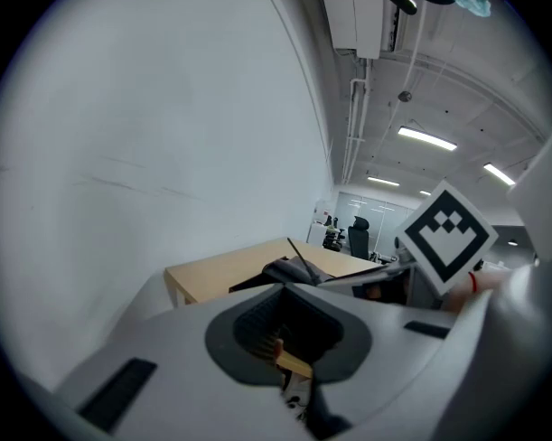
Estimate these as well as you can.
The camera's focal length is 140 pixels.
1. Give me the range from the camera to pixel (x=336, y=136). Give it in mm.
Pixel (x=336, y=136) sits about 2733 millimetres away.
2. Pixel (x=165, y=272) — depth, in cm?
34.2 centimetres.
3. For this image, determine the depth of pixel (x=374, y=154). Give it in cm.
That's 338.0 centimetres.
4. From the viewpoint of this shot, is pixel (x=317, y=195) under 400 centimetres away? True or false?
true
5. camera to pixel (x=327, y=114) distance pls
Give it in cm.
170.8 centimetres.
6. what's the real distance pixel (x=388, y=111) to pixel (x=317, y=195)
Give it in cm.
Somewhere around 236.3 centimetres.
